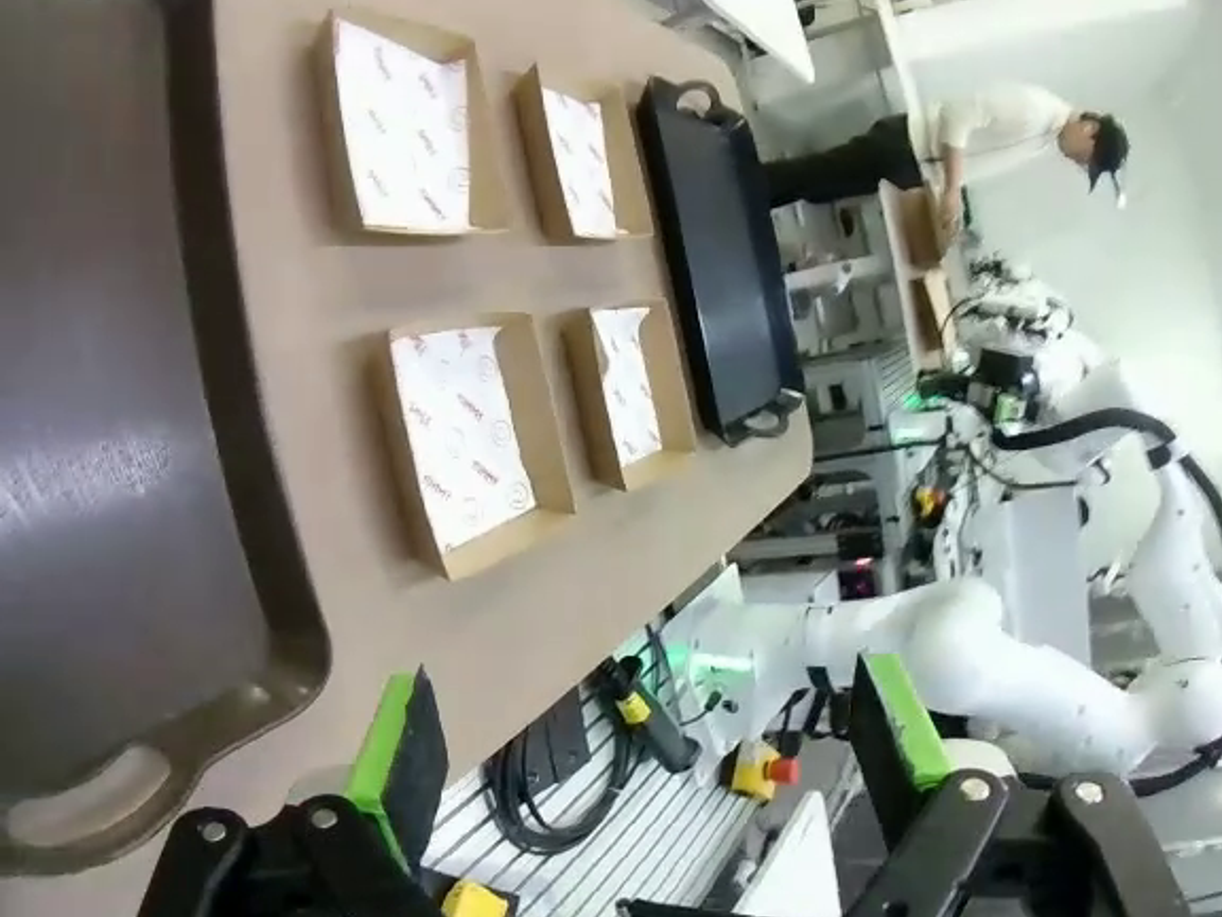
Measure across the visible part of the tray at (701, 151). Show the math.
Physical size ≈ 42.7 cm
Edge pixels: (686, 83), (760, 436)
Size in pixels = √((760 - 686)² + (436 - 83)²) = 361 px
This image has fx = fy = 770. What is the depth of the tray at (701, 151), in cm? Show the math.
Distance = focal length × physical size / size in pixels = 770 × 42.7 / 361 = 91.1 cm
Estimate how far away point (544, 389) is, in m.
0.51
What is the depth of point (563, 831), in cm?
70.2
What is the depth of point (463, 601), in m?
0.45
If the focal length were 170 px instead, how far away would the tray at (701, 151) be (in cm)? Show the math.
Distance = focal length × physical size / size in pixels = 170 × 42.7 / 361 = 20.1 cm
